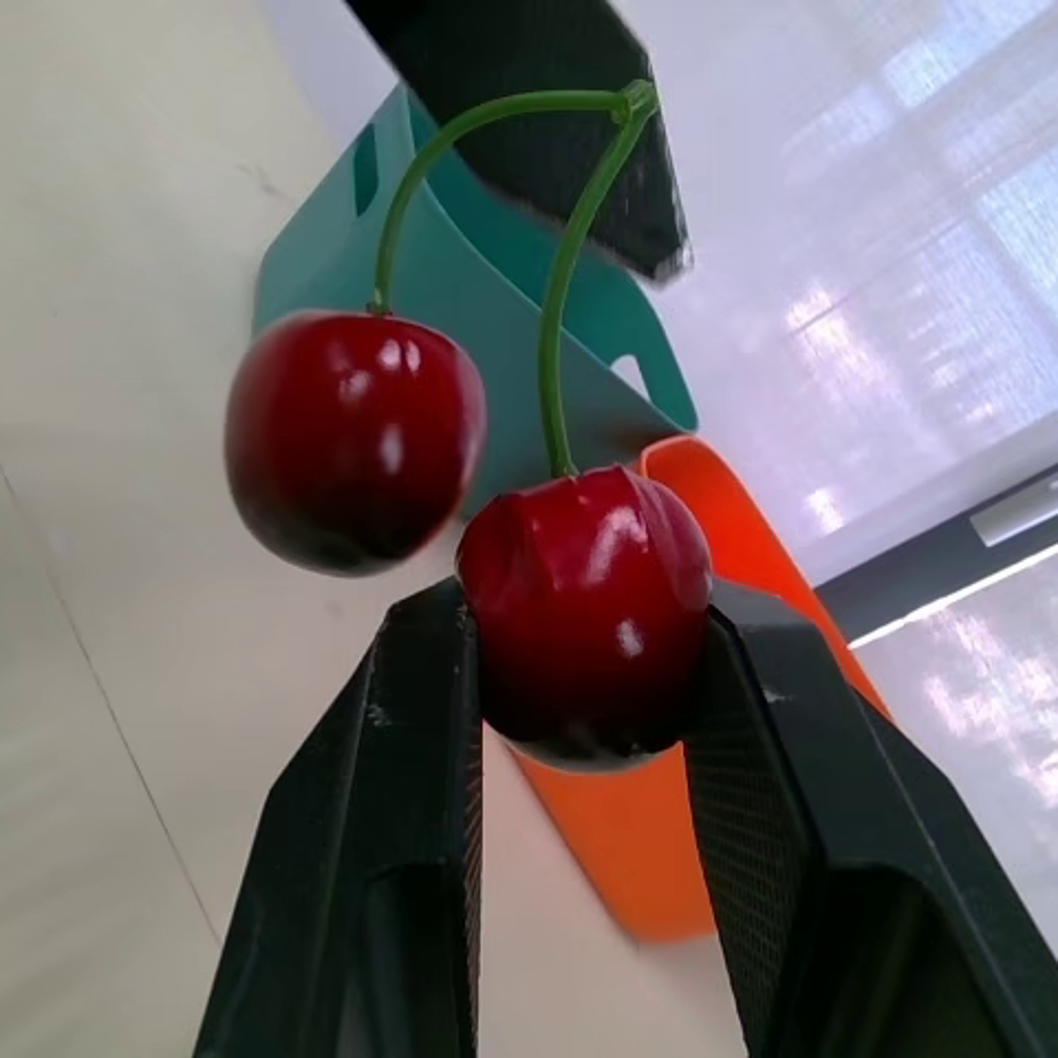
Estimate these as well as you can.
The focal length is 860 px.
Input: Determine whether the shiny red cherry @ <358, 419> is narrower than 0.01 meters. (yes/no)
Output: No
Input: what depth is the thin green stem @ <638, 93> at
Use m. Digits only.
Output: 0.091
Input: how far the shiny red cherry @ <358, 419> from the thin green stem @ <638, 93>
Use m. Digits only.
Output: 0.046
